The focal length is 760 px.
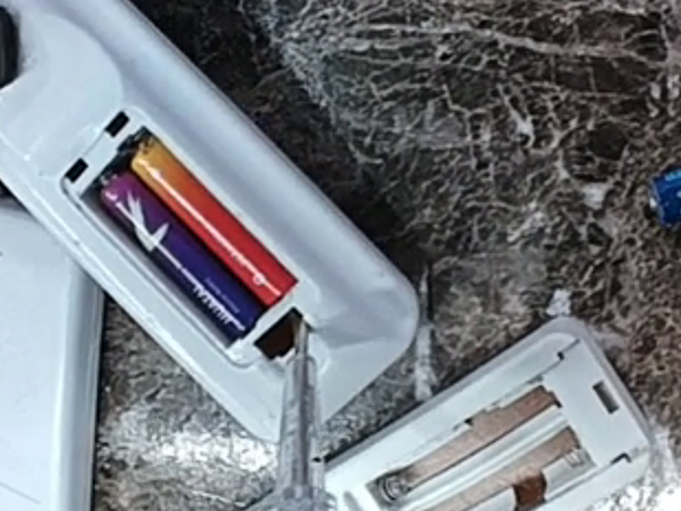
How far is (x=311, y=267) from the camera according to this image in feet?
0.51

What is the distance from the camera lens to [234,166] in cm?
15.2

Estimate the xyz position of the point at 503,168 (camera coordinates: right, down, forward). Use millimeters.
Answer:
(36, -19, 161)

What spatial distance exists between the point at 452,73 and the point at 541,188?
1.25 inches

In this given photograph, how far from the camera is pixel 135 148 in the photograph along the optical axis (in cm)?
15.3

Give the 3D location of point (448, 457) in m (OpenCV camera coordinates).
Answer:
(0.023, 0.043, 0.157)

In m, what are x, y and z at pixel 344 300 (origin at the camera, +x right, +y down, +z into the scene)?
(0.001, 0.009, 0.155)

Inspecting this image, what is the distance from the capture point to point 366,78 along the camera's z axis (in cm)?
17.0

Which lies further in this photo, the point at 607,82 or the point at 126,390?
the point at 126,390

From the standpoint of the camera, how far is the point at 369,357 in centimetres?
15.7

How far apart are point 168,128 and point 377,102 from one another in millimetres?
48

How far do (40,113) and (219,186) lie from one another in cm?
4.3

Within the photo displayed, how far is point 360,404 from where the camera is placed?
0.583 feet

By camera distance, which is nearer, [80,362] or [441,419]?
[441,419]

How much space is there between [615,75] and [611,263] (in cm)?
4.0

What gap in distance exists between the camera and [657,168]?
149 millimetres

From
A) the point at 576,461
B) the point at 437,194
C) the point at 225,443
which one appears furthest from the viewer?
the point at 225,443

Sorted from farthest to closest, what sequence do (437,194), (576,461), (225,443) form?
1. (225,443)
2. (437,194)
3. (576,461)

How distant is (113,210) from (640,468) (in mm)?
121

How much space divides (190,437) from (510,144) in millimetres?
112

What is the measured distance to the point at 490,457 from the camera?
0.15m

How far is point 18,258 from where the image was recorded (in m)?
0.19
